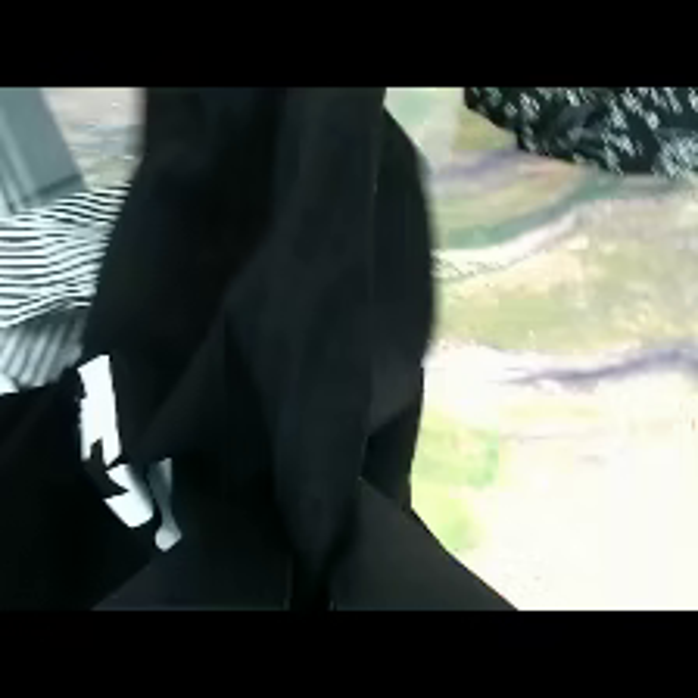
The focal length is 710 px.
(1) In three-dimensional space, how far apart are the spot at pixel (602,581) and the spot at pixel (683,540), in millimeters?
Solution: 58 millimeters.
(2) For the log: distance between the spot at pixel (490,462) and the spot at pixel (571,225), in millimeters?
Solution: 208 millimeters.
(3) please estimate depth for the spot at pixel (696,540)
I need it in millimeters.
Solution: 452 millimeters.
